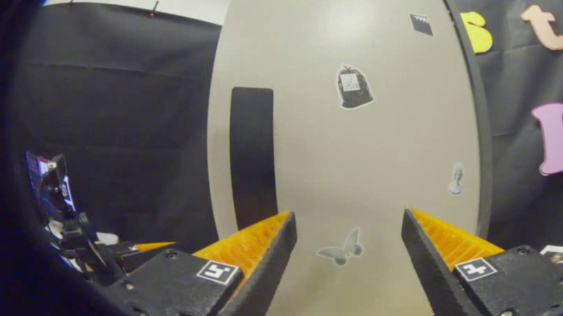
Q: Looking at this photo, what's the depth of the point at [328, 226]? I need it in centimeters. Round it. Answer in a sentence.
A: Looking through the camera, the point at [328, 226] is about 20 centimeters away.
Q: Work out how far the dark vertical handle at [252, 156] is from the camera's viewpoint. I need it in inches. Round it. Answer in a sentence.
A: The dark vertical handle at [252, 156] appears at a camera distance of 7 inches.
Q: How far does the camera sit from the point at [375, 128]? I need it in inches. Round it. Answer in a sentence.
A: The point at [375, 128] has a depth from the camera of 8 inches.
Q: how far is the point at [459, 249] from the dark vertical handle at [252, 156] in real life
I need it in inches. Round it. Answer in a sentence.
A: The vector from the dark vertical handle at [252, 156] to the point at [459, 249] has a length of 6 inches.
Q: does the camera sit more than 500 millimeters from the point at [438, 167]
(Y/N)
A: N.
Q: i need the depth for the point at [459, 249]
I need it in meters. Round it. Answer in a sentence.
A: From the lens, the point at [459, 249] is about 0.08 meters away.
